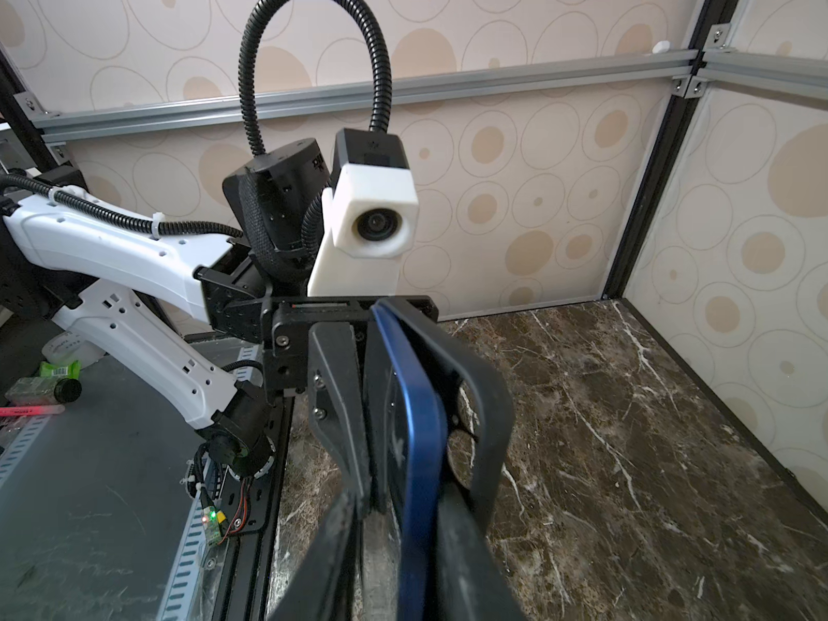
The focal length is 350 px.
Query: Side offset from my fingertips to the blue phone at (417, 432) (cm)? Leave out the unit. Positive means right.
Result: 0.6
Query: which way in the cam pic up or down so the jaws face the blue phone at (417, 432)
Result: up
